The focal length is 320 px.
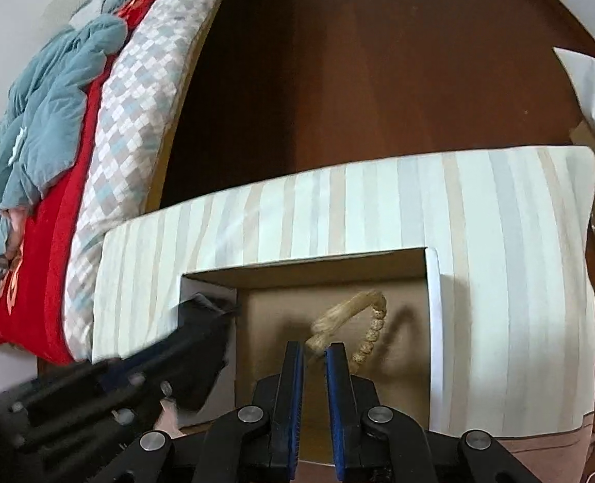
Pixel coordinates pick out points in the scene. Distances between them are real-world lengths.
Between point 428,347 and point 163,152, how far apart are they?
0.544 m

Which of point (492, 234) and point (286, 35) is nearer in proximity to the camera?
point (492, 234)

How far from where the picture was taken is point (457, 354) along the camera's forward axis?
189 mm

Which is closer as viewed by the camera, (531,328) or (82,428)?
(82,428)

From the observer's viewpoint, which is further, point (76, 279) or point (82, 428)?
point (76, 279)

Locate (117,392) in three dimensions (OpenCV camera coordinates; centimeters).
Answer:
(-7.1, 5.7, 9.9)

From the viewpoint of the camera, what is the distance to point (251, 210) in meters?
0.299

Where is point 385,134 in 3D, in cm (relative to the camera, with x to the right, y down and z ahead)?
(22.4, -28.0, 76.7)

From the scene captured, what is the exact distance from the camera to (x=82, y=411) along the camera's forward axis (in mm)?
85

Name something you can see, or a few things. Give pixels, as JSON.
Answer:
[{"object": "beaded bracelet", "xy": [357, 328]}]

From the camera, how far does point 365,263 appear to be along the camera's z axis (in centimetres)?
18.5

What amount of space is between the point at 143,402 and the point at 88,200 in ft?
1.567

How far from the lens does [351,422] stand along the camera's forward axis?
70 millimetres

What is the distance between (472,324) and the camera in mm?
190

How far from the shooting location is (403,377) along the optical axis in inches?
7.85

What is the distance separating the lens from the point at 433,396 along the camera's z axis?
12.9cm

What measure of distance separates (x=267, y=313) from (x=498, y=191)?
212 mm

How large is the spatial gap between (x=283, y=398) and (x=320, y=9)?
4.651 ft
